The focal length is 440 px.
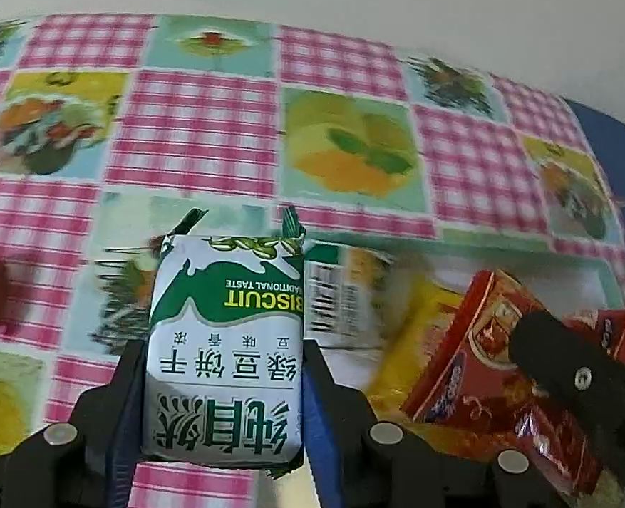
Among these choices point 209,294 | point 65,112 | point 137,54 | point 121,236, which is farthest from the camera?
point 137,54

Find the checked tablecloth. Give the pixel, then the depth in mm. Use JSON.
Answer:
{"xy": [192, 115], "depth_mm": 325}

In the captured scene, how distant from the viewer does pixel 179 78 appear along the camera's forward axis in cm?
34.1

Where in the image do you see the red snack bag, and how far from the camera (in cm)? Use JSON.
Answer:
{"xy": [491, 371], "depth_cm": 14.4}

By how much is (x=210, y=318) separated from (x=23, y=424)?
0.176 meters

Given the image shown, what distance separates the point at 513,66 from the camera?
1.485 feet

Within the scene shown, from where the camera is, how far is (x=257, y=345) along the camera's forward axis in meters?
0.109

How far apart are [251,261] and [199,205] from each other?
187 millimetres

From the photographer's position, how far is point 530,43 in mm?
429

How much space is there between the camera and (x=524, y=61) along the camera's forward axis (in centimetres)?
44.8

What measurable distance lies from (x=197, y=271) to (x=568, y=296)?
325mm

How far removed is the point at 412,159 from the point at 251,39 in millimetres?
189

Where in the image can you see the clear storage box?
(584,264)

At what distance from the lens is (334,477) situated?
7.5 cm

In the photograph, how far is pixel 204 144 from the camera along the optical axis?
12.33 inches

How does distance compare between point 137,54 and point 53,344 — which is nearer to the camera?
point 53,344

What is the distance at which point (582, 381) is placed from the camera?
9.9cm

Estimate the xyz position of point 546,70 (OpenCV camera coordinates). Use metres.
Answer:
(0.305, -0.218, 0.457)

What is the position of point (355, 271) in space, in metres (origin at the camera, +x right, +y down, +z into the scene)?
(0.025, 0.010, 0.255)
